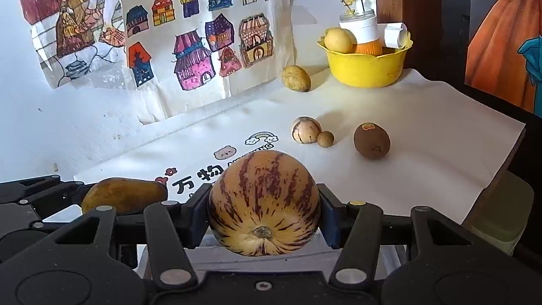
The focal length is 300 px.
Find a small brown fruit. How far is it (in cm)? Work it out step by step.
Pixel: (372, 143)
Edge pixels: (359, 153), (383, 129)
Apparent size = √((383 - 359)² + (153 - 129)²) = 34 px
Physical size ≈ 5.2 cm
Depth = focal length × physical size / apparent size = 300 × 5.2 / 34 = 45.9 cm
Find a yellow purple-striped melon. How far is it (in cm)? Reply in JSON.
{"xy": [263, 203], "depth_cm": 10.9}
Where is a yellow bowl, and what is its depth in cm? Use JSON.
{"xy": [363, 71], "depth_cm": 58.9}
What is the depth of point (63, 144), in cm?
48.2
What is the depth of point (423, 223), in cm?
7.6
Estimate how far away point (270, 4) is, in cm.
60.3
